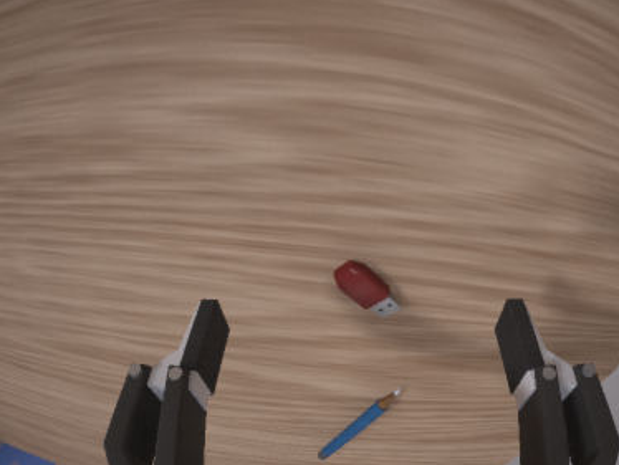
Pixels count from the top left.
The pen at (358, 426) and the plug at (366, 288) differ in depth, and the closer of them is the plug.
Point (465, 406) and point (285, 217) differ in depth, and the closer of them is point (285, 217).
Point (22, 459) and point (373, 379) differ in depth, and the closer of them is point (373, 379).
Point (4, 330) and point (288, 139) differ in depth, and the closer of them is point (288, 139).
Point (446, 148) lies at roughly 5.2 inches from the camera.
